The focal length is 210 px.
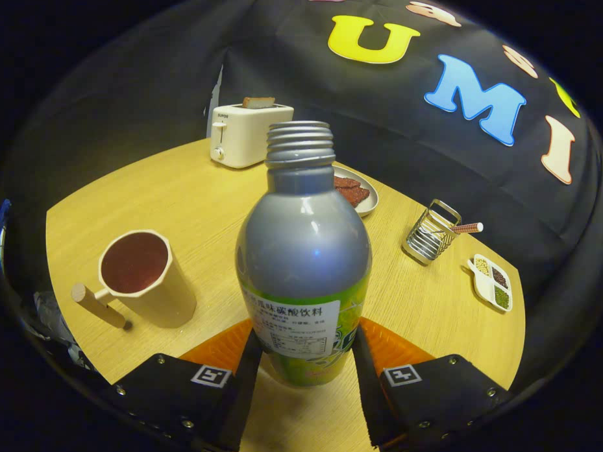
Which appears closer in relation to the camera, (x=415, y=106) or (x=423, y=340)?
(x=423, y=340)

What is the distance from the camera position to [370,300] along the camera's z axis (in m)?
0.27

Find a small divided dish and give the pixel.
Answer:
(492, 281)

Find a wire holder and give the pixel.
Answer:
(430,233)

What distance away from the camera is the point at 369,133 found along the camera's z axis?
63.2cm

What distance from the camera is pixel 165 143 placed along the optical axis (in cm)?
79.6

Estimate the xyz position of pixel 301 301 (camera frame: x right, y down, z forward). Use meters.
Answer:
(0.000, 0.034, 0.078)

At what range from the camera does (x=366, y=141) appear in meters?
0.65

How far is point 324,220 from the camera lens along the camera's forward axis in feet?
0.26

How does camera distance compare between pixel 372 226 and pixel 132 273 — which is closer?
pixel 132 273

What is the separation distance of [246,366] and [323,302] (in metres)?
0.06

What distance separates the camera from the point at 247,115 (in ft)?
1.29

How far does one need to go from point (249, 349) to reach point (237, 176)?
45.2 centimetres

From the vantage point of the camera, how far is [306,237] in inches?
3.01

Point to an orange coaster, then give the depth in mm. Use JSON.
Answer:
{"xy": [218, 350], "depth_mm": 92}

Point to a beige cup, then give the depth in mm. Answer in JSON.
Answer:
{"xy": [146, 278], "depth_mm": 206}

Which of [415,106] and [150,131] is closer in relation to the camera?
[415,106]

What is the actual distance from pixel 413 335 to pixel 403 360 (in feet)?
0.69

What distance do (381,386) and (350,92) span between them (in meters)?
0.82

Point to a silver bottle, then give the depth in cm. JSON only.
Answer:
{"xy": [306, 253], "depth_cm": 7.5}

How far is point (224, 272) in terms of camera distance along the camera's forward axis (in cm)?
27.7

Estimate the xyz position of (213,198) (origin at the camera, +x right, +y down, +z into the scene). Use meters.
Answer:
(-0.180, -0.065, 0.405)

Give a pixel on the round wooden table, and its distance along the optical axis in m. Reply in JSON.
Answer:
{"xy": [182, 189], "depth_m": 0.419}
